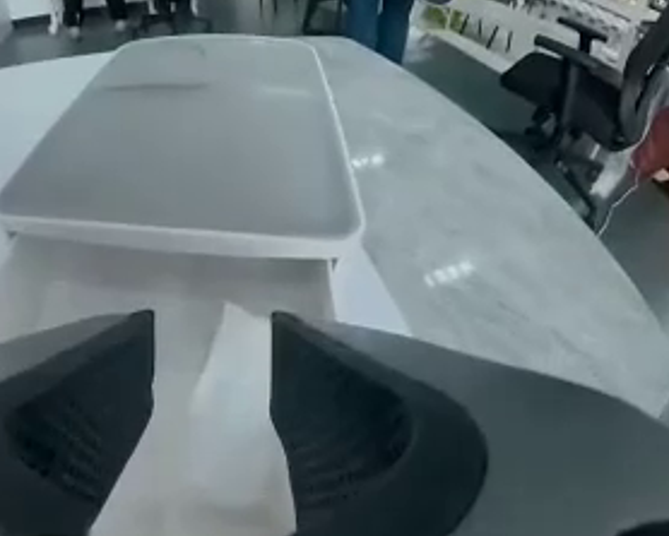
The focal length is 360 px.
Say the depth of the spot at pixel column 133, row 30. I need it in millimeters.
About 2083 millimeters from the camera.
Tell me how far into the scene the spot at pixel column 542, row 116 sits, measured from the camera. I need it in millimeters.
I'd say 1527 millimeters.
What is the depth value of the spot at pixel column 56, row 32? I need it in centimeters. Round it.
Looks like 196 centimeters.
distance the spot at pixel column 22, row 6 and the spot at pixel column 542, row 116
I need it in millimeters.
Roughly 3957 millimeters.
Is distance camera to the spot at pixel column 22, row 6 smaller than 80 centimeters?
No.
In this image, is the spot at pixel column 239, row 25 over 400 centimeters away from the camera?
No.
